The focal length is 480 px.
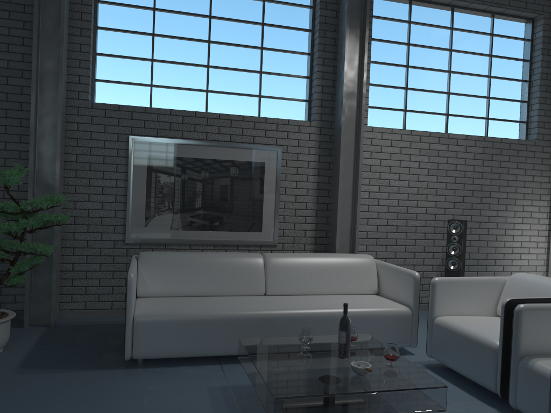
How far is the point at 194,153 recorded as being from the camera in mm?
4640

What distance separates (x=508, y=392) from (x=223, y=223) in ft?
9.40

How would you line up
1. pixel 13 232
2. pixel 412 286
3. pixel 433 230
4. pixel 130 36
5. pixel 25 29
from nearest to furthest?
pixel 13 232 < pixel 412 286 < pixel 25 29 < pixel 130 36 < pixel 433 230

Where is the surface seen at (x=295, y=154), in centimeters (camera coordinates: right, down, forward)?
(20, -53, 492)

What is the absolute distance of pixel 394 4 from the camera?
17.6 ft

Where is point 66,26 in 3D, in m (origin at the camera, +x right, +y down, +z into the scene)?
(-1.82, -1.57, 4.17)

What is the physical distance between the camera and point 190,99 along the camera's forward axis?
4.82 metres

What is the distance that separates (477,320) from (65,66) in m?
3.96

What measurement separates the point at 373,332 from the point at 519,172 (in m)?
3.19

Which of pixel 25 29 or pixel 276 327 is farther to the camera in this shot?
pixel 25 29

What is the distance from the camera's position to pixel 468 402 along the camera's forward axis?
9.63 ft

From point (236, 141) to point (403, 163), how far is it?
187 cm

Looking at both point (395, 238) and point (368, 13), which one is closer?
point (368, 13)

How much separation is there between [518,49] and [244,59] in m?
3.41

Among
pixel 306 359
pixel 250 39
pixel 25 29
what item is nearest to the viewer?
pixel 306 359

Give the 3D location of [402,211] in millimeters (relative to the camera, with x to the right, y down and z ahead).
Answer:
(1402, 50, 5257)

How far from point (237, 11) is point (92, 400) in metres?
3.86

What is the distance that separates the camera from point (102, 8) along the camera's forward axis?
15.0ft

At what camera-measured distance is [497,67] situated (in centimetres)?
574

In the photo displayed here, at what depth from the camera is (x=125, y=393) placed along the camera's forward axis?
9.33 ft

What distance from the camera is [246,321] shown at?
342cm

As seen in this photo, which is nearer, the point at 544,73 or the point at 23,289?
the point at 23,289

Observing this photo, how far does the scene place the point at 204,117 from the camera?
467 centimetres
